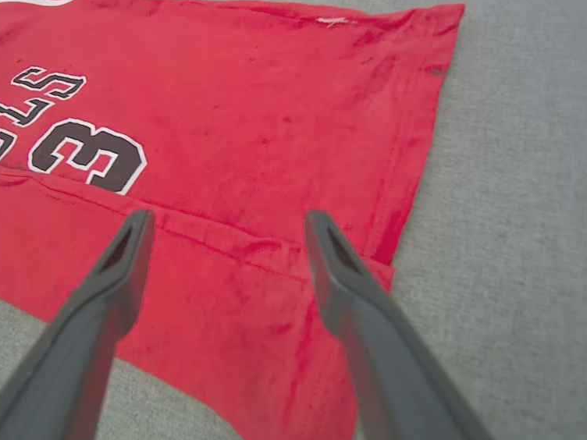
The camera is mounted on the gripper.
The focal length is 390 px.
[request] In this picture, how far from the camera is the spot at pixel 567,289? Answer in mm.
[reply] 177 mm
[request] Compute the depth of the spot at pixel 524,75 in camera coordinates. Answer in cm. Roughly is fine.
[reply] 23 cm
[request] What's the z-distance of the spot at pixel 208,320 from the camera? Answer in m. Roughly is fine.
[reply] 0.17 m
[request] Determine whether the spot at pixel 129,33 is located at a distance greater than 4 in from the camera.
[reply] yes
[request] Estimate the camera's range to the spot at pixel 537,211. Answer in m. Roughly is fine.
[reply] 0.19 m
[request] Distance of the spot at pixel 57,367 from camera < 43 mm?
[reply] no
